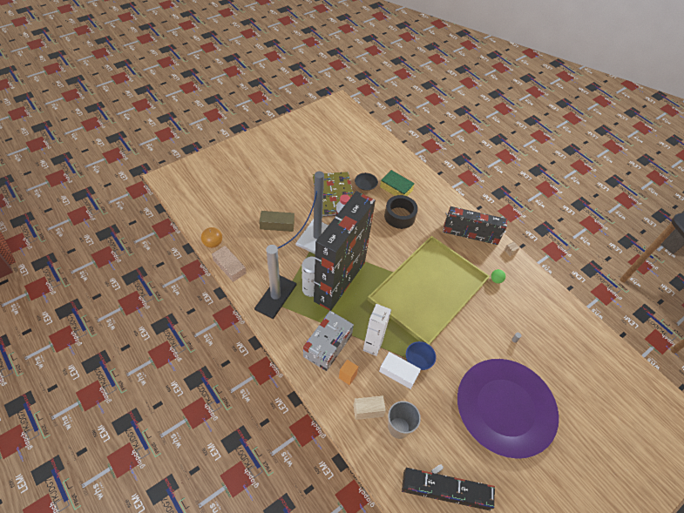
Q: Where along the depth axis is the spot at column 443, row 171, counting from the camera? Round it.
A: approx. 9 feet
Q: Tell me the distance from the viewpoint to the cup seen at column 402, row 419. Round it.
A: approx. 4 feet
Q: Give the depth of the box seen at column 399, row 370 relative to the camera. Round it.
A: approx. 4 feet
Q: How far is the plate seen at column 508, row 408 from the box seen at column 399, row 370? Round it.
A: approx. 1 foot
